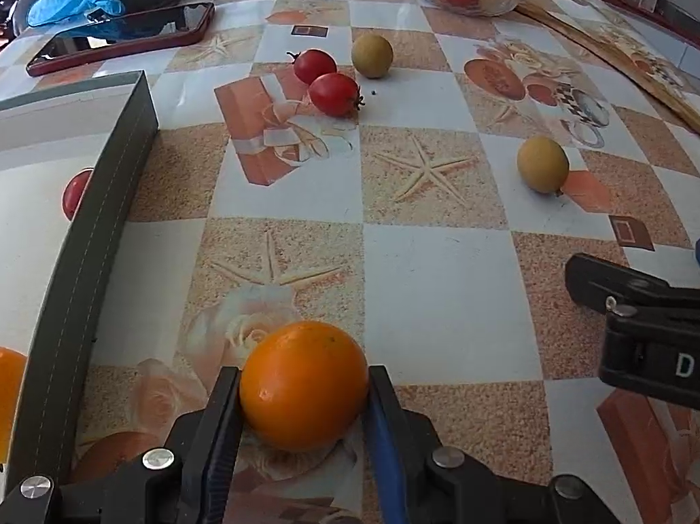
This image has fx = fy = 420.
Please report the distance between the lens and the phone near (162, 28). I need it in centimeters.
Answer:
Roughly 27.7 cm
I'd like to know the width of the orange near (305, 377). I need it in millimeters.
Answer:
Roughly 33 mm
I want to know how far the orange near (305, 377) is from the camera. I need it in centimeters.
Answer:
Roughly 9.6 cm
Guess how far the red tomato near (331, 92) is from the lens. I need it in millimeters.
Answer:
Roughly 192 mm
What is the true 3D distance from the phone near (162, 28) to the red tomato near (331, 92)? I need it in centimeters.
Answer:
Roughly 18.5 cm
